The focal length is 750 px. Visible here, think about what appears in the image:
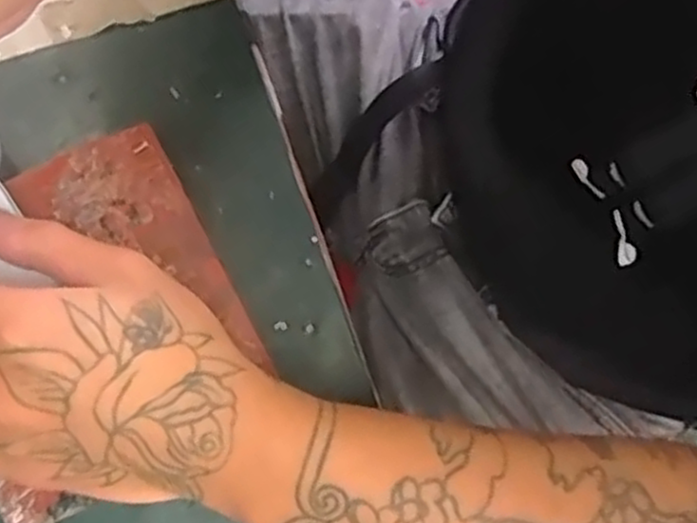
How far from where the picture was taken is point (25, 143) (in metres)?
0.367

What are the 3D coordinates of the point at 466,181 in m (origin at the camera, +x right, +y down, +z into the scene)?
(0.067, -0.046, 0.466)

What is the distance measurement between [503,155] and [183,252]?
0.205 m

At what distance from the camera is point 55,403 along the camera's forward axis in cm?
24.2

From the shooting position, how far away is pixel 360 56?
55.6cm

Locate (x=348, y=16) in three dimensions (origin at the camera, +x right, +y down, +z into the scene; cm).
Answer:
(-0.3, -17.3, 55.9)

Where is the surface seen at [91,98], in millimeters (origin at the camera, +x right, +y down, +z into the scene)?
(-133, -84, 381)

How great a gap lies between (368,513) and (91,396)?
0.107 metres

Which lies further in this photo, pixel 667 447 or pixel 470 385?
pixel 470 385

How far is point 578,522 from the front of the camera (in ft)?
0.901

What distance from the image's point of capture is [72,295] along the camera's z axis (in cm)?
25.1

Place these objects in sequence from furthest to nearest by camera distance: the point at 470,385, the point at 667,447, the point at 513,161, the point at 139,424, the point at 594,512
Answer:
1. the point at 470,385
2. the point at 513,161
3. the point at 667,447
4. the point at 594,512
5. the point at 139,424

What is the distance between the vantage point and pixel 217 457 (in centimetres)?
26.0

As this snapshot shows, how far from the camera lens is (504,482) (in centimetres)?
27.6

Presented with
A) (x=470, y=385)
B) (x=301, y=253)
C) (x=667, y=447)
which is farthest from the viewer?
(x=470, y=385)

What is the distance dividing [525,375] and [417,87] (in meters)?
0.199

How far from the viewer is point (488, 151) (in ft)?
1.482

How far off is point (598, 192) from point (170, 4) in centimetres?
23.6

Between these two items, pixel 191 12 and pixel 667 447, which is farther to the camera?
pixel 191 12

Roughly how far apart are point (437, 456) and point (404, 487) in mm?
18

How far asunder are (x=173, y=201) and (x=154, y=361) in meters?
0.099

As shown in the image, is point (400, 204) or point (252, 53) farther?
point (400, 204)

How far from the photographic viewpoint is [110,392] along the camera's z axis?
246 millimetres
